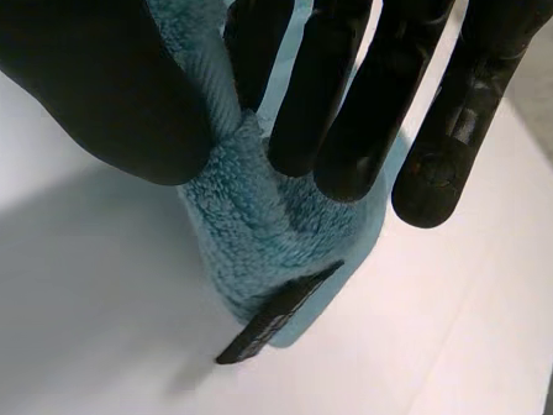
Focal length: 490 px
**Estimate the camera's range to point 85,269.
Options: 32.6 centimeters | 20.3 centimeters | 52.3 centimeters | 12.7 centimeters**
20.3 centimeters

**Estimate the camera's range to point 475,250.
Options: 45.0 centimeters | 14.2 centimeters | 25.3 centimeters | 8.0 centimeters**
45.0 centimeters

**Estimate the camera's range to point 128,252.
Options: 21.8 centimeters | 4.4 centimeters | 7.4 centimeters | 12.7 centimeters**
21.8 centimeters

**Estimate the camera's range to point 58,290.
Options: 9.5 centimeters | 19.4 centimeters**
19.4 centimeters

